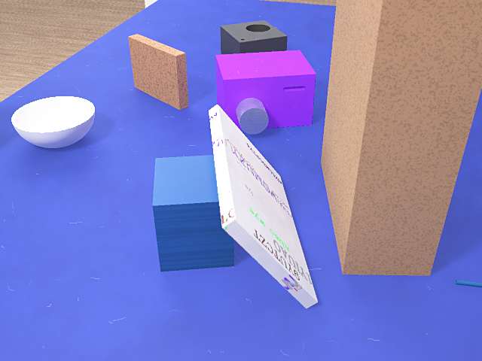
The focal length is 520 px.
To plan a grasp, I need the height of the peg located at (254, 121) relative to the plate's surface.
2.6 cm
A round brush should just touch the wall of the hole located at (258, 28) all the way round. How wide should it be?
3.6 cm
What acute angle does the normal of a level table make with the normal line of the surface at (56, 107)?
67°
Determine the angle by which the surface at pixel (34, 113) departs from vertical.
23°
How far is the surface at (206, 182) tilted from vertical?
90°
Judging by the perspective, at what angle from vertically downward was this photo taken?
56°
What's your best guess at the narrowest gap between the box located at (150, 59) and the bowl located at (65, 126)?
9.9 cm
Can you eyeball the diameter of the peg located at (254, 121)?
3.3 cm
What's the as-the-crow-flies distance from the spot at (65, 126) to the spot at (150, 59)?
13.6 cm
